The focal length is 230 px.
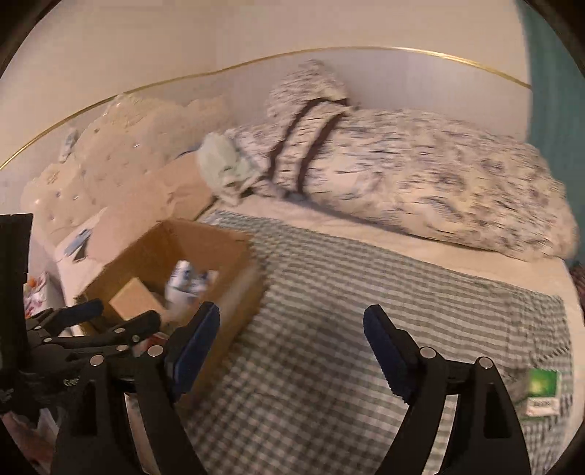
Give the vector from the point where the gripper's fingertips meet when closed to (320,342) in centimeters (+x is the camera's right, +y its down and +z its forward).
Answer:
(4.3, 11.8, 20.5)

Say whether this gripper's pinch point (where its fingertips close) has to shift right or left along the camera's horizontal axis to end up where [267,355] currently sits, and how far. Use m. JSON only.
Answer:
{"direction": "left", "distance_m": 0.040}

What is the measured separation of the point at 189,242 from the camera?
0.41 meters

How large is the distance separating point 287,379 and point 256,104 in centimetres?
163.0

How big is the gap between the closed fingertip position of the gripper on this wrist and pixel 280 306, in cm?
28.4

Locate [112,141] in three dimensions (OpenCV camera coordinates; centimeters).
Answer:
(-99.7, -57.3, 84.9)

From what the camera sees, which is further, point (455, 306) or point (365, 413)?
point (455, 306)

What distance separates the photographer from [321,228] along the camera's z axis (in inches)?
23.16

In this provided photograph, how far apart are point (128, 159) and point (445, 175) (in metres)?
1.44

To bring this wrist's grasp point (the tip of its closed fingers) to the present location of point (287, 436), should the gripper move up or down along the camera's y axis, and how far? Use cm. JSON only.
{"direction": "down", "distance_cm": 21.3}

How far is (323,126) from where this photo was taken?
53.1 centimetres

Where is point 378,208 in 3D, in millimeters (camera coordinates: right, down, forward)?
(195, -85, 482)

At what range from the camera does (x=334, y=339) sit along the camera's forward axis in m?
0.34

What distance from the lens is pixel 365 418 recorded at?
0.22 m

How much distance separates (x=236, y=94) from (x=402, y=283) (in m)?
1.68

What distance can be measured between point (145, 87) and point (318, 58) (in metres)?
1.08

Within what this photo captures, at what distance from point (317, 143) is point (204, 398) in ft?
1.92

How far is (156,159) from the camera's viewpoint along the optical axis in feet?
3.65

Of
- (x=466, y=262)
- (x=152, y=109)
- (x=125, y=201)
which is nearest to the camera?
(x=466, y=262)

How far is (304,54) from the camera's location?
3.133ft

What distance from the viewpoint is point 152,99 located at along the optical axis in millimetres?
981

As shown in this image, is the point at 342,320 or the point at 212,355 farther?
the point at 342,320

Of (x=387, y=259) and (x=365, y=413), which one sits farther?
(x=387, y=259)

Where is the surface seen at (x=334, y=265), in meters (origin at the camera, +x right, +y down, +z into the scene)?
(0.088, 0.043, 0.467)

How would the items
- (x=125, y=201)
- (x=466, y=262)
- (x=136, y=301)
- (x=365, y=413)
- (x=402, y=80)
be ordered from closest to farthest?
(x=365, y=413) → (x=136, y=301) → (x=466, y=262) → (x=125, y=201) → (x=402, y=80)

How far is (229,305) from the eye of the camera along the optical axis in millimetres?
294

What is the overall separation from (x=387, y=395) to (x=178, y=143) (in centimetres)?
155.6
